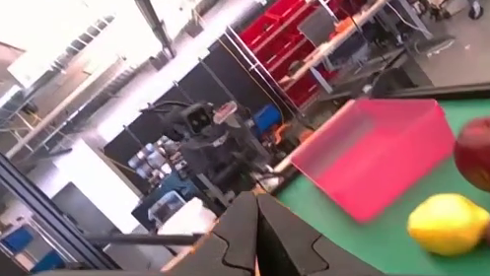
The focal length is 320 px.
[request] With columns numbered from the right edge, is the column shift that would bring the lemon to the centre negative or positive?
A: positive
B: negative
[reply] A: positive
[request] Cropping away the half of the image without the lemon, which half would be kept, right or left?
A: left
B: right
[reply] B: right
